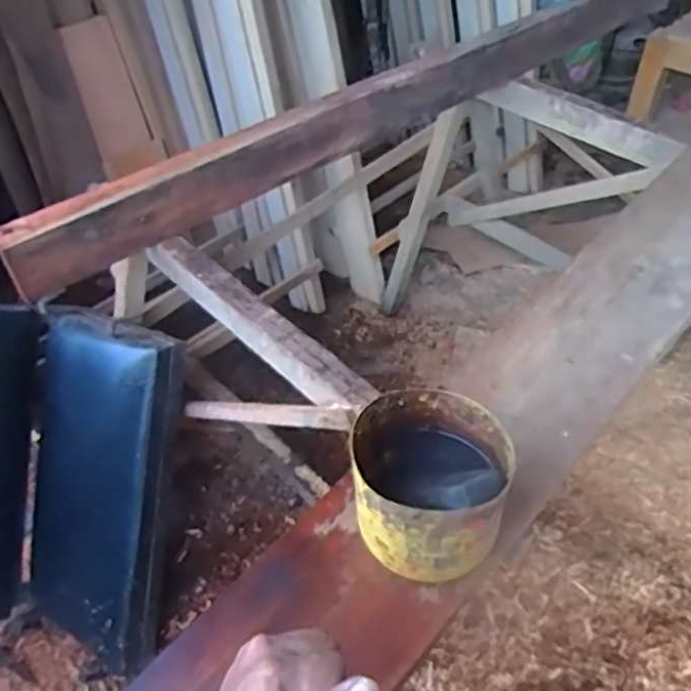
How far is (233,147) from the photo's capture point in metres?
1.313

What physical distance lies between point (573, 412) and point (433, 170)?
3.968ft

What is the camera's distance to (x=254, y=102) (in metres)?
1.747

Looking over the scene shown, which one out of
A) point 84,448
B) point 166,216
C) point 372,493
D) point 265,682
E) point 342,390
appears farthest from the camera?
point 84,448

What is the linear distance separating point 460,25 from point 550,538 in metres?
1.920

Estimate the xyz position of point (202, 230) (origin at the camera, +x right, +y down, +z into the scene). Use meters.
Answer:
(-0.524, -0.424, 2.306)

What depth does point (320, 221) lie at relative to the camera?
2.179 meters

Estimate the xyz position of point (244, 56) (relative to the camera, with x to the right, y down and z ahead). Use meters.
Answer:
(-0.277, -0.789, 1.700)

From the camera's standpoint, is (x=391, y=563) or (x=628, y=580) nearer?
(x=391, y=563)

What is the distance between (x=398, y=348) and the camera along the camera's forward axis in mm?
2148

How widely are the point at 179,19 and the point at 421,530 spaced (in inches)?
69.12

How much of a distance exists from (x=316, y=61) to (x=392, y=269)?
0.728 meters

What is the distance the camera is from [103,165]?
232.5 centimetres

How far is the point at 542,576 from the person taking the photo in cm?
141.0

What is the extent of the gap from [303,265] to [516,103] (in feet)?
2.642

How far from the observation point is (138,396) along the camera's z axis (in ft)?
4.324

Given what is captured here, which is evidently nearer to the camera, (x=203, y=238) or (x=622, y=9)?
(x=622, y=9)

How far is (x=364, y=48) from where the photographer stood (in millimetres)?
2133

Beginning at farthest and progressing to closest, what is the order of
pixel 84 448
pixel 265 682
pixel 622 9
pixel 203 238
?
pixel 203 238 > pixel 622 9 > pixel 84 448 > pixel 265 682

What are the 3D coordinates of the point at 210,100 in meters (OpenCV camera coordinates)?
(-0.431, -0.781, 1.991)

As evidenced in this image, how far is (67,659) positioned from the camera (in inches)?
60.83

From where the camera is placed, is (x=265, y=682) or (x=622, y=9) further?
(x=622, y=9)

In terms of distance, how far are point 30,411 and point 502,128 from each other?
1.959 meters
